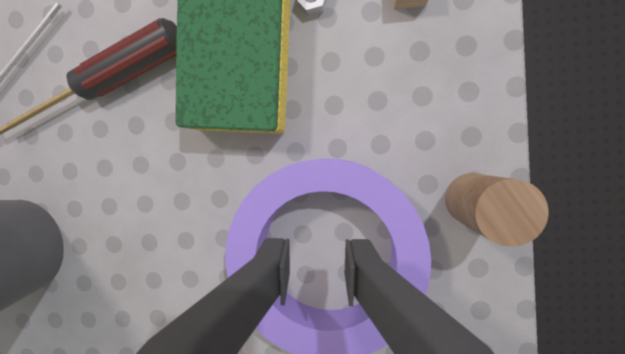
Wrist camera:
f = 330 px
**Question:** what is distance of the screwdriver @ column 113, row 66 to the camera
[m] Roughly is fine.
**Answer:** 0.19 m

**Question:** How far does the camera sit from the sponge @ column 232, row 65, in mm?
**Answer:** 170 mm

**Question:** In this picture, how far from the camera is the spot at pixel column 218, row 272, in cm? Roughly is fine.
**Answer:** 21 cm

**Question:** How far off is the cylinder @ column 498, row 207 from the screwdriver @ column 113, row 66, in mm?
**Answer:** 212 mm

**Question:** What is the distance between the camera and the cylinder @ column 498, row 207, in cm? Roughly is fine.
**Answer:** 14 cm

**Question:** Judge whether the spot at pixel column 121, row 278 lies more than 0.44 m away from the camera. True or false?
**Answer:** false

